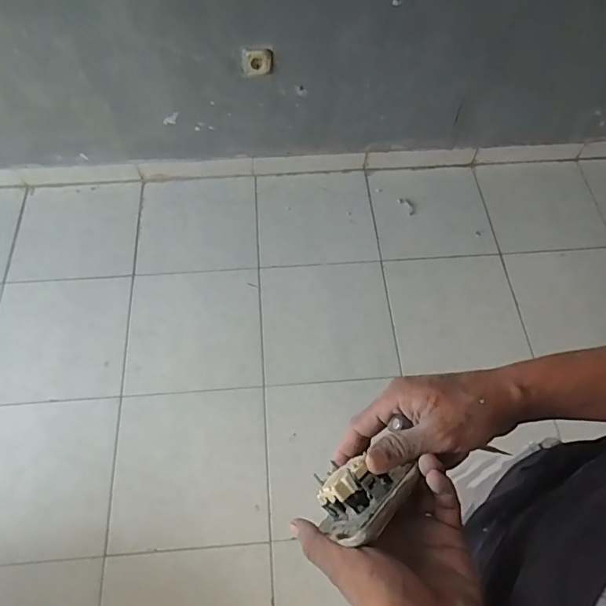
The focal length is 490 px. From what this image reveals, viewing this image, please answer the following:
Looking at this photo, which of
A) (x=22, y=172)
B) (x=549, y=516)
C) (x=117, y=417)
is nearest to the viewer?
(x=549, y=516)

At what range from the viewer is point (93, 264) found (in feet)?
5.189

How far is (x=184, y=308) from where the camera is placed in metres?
1.534

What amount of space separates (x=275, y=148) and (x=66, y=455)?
3.725 feet

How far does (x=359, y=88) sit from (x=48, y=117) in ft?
3.192

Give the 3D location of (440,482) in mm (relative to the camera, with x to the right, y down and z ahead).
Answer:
(97, 126, 343)

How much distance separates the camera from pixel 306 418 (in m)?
1.380

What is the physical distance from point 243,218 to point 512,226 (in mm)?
934

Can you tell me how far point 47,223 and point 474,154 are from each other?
1536 millimetres

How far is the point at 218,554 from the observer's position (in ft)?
3.980

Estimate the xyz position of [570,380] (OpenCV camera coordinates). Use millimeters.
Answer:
(191, 55, 350)

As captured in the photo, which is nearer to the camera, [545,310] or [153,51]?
[153,51]

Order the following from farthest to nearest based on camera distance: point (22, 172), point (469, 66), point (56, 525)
1. point (22, 172)
2. point (469, 66)
3. point (56, 525)

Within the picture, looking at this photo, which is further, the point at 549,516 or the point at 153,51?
the point at 153,51

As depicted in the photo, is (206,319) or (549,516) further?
(206,319)

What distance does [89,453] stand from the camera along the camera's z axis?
1307 millimetres

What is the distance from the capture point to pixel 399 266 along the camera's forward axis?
63.98 inches

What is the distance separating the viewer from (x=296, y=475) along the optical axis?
4.315 ft

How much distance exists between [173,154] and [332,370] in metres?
0.903

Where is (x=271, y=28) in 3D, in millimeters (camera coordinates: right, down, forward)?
(-86, -765, 1365)

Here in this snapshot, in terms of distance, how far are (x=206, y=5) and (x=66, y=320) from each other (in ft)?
3.201

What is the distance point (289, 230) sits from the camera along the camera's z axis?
1.663 m

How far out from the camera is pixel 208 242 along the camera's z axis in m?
1.631
